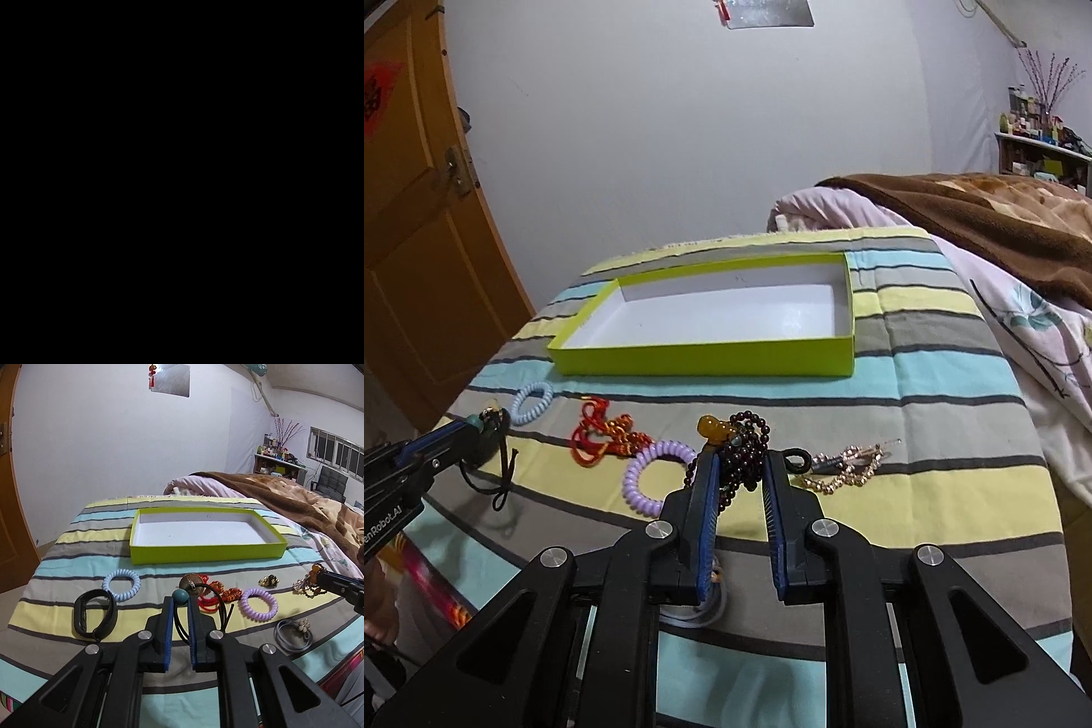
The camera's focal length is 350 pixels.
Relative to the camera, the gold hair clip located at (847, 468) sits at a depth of 17.9 cm.
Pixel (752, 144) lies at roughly 120.7 cm from the camera.
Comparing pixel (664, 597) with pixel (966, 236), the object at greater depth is pixel (966, 236).
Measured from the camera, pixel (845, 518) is 15.6 cm away.
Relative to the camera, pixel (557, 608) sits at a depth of 4.6 cm.
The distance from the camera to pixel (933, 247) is 37.3 cm.
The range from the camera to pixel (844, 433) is 19.8 cm.
